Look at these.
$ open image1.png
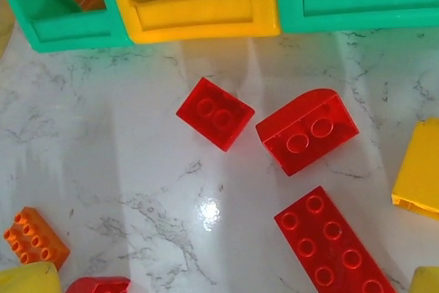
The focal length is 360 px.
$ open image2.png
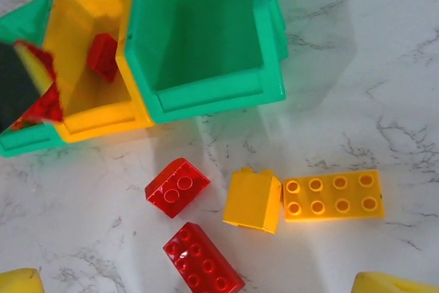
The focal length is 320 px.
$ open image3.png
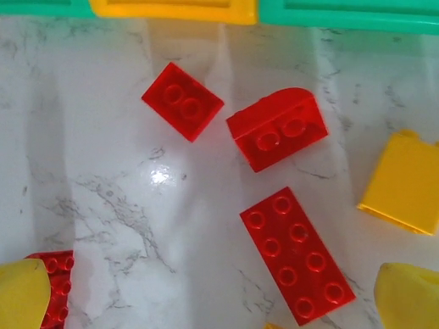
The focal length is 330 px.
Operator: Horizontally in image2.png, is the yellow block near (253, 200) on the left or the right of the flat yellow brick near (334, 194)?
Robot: left
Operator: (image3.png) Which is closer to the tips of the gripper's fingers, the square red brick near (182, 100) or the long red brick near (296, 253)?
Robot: the long red brick
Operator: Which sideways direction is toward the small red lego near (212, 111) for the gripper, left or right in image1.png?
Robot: left
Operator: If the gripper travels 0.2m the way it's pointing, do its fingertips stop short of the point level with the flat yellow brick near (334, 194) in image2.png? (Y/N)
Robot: N
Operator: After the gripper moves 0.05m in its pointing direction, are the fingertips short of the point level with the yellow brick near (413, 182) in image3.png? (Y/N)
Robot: Y
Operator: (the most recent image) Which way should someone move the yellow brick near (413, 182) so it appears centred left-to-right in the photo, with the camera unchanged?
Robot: left
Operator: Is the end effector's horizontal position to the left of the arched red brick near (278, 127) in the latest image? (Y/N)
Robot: Y
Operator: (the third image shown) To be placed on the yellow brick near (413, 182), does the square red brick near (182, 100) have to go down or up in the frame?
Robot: down
